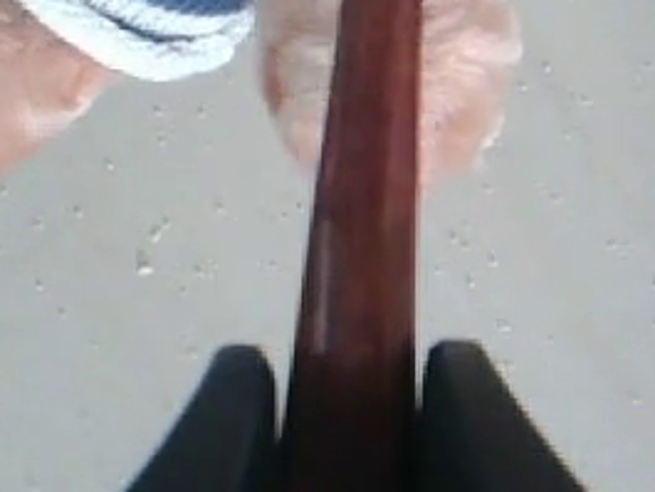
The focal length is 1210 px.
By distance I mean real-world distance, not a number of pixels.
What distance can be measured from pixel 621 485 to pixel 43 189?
0.20m

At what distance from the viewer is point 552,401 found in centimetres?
37.1

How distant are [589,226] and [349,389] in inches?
11.17

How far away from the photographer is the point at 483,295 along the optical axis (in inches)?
14.86

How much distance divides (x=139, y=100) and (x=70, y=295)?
0.07 metres

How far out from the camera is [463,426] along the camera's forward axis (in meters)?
0.10

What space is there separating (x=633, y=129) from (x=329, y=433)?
0.29m

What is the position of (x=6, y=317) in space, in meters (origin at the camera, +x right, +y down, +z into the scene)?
(-0.102, 0.022, 0.397)

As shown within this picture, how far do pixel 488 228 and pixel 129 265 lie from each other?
115 millimetres

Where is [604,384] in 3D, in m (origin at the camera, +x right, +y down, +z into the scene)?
(0.083, 0.041, 0.370)

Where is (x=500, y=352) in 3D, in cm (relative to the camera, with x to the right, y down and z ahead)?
(5.3, 3.2, 37.5)

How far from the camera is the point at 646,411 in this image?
0.37 meters

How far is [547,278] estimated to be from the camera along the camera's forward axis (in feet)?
1.23

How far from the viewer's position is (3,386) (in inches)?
15.52

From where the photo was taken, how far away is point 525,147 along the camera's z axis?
38.1cm

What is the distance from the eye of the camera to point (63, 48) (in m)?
0.24

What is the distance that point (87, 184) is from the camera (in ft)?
1.31

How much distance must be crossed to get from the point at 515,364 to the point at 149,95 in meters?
0.15
